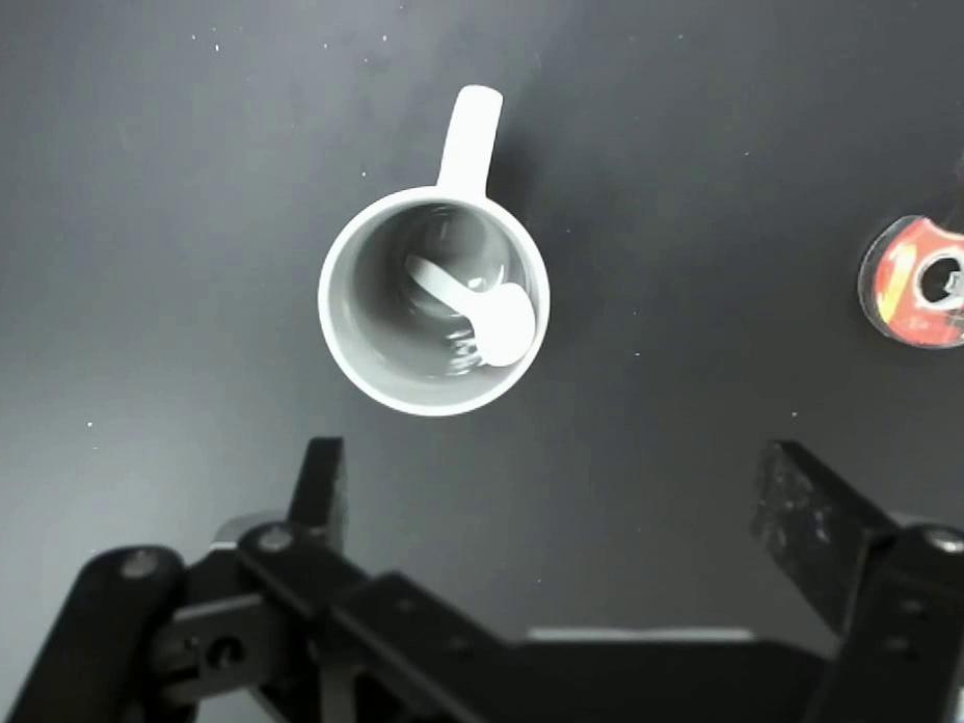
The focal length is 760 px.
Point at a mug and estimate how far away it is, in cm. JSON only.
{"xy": [396, 336], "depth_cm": 35.3}
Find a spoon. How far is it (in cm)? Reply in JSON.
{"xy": [498, 310], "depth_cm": 29.1}
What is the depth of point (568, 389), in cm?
41.5
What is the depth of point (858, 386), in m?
0.397
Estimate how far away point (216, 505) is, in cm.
46.0
